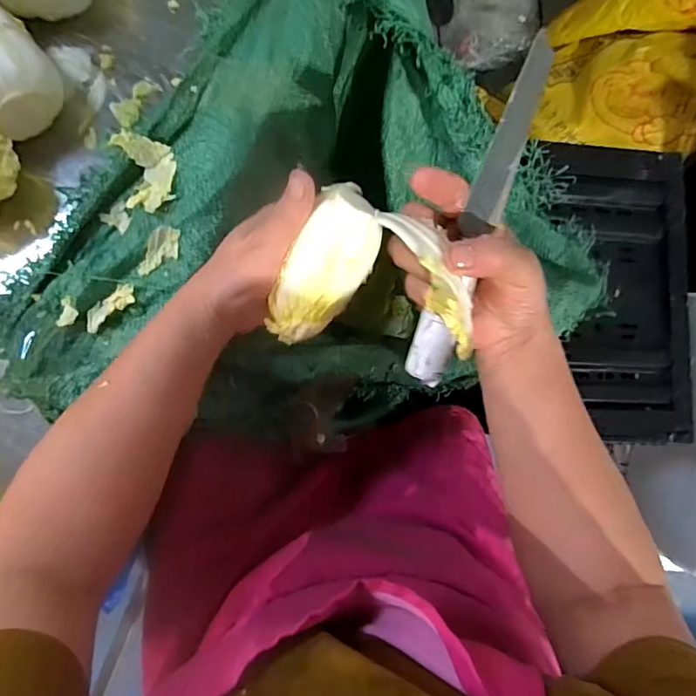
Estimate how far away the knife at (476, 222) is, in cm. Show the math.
Edge pixels: (546, 33), (420, 380)
Physical size parallel to the image plane ≈ 22.6 cm
Size in pixels = √((546 − 420)² + (380 − 33)²) = 369 px
Focal length ≈ 500 px
Distance from the camera = focal length × physical size / size in pixels = 500 × 22.6 / 369 = 30.6 cm
